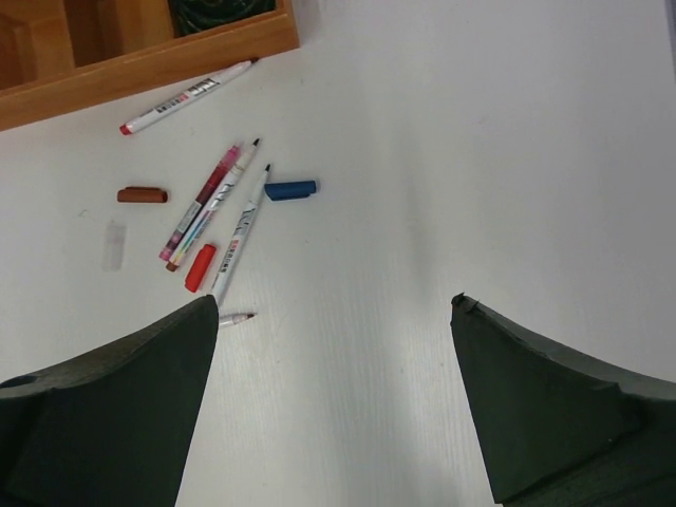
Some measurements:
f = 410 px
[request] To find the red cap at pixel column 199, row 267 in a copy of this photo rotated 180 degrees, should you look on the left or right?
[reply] right
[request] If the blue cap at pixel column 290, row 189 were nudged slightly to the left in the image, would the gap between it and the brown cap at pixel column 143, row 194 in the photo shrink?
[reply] yes
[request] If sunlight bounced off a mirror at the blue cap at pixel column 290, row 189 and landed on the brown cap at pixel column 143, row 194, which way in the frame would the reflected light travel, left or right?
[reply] left
